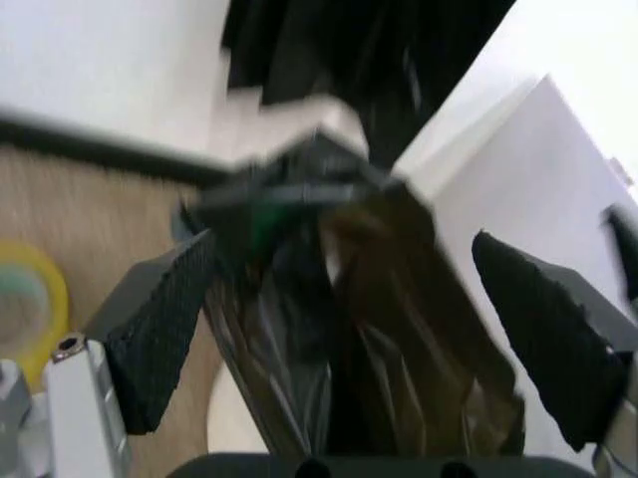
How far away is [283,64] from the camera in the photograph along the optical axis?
382 mm

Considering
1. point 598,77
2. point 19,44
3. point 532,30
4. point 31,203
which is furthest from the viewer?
point 598,77

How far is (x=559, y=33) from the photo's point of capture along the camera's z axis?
534mm

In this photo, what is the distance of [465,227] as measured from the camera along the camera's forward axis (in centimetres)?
69.4

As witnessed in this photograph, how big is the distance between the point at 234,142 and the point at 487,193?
50.7cm

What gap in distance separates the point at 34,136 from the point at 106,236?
13.0 cm

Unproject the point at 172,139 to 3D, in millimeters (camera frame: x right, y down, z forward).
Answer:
(-218, -114, 486)

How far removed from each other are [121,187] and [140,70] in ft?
0.497

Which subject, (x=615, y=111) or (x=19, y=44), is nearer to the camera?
(x=19, y=44)

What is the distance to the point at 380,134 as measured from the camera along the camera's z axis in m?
0.493

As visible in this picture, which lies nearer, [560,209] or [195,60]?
[195,60]

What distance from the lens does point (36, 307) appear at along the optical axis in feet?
1.149

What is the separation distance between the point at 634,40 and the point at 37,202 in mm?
1001

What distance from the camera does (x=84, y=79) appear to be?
0.390 m

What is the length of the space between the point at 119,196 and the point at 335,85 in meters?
0.345

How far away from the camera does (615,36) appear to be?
1.881 ft

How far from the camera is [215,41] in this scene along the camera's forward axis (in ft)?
1.320

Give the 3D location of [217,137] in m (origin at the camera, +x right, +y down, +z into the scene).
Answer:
(-0.156, -0.121, 0.506)

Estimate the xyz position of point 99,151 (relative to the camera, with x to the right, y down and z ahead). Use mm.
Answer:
(-317, -96, 464)

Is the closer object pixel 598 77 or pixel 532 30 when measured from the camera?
pixel 532 30

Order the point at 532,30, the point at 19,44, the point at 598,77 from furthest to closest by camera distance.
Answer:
the point at 598,77, the point at 532,30, the point at 19,44

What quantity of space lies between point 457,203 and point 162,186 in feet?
1.955

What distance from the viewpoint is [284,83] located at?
0.402 metres
